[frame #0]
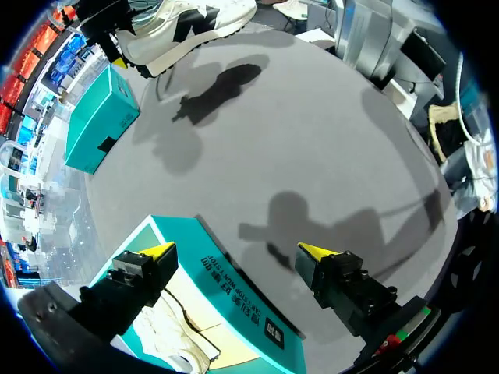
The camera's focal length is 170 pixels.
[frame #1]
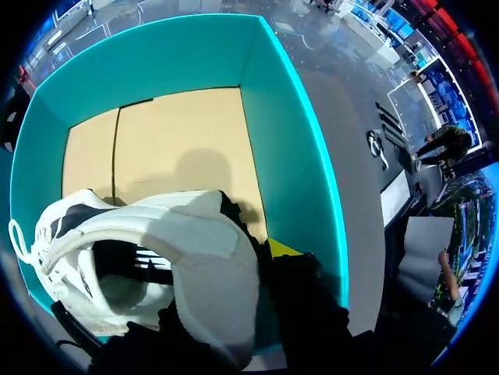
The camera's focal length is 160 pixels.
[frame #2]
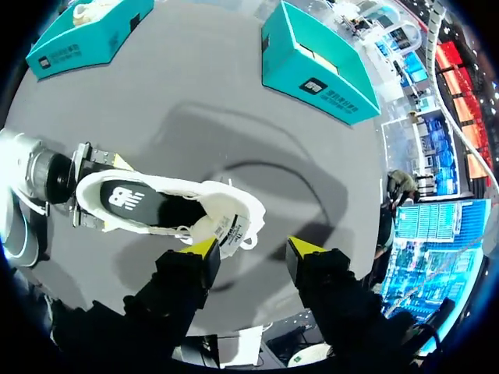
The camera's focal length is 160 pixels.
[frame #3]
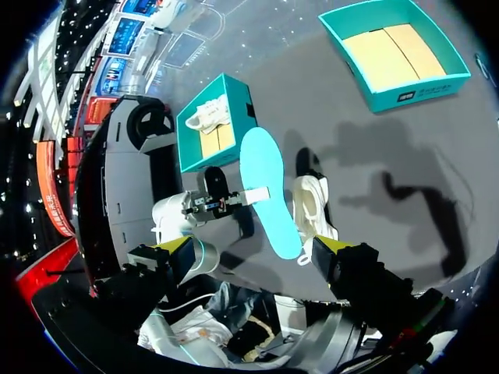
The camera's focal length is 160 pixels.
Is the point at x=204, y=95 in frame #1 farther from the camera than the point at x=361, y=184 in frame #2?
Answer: No
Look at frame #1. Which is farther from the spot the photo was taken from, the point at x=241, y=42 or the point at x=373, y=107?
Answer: The point at x=373, y=107
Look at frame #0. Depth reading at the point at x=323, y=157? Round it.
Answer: 12 inches
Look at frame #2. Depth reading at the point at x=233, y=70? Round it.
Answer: 13 inches
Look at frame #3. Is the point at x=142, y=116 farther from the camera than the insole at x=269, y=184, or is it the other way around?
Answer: The point at x=142, y=116
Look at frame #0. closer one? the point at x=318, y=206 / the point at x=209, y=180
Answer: The point at x=318, y=206
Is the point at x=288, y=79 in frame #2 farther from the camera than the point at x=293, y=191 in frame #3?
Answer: No
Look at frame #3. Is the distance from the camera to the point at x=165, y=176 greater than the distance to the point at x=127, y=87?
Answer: No
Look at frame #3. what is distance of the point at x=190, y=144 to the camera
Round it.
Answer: 31 inches
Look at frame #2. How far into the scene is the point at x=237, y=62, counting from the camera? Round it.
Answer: 13 inches
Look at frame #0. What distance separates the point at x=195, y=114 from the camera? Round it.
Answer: 15 inches
